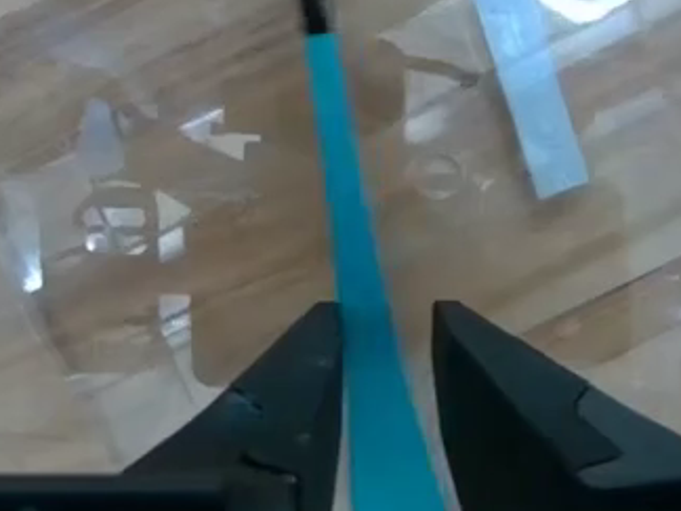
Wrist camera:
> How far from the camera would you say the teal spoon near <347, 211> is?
0.114 meters
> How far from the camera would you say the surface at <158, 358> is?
0.123 meters
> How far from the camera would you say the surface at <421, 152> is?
0.118 meters
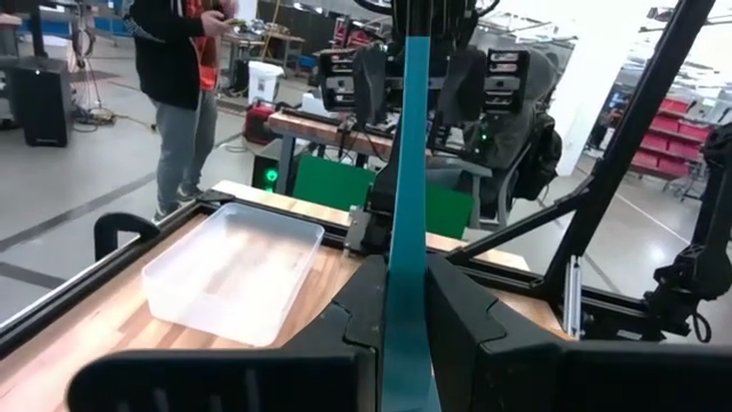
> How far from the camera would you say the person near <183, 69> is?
1.699 meters
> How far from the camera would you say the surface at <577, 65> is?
4.427 meters
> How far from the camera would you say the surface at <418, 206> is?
0.107 meters
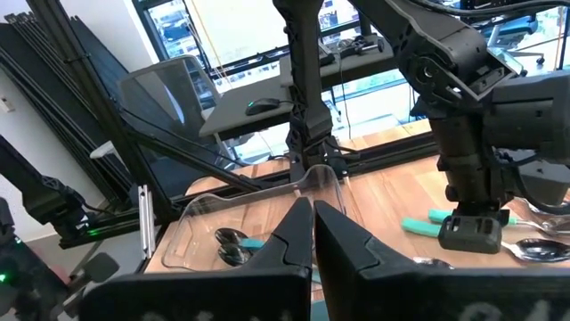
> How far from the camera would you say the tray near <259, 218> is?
0.573 meters
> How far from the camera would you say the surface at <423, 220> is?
0.452 meters
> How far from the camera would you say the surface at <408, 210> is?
0.480 meters
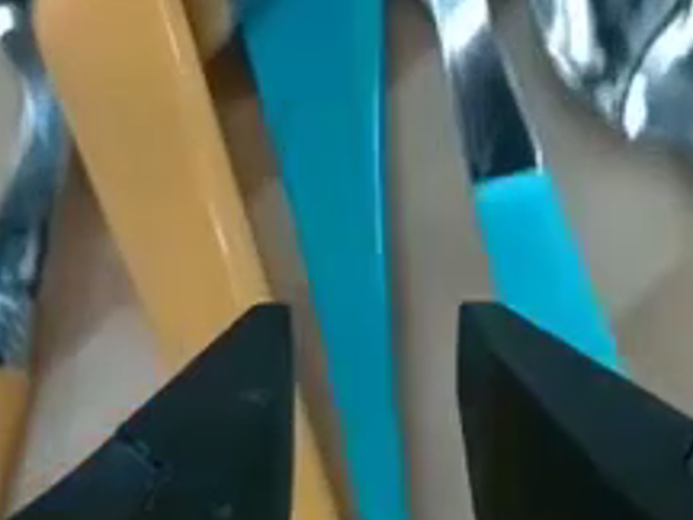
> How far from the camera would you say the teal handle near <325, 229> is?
0.131 meters
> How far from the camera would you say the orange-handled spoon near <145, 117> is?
0.125 meters
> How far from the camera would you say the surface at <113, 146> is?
0.126 meters
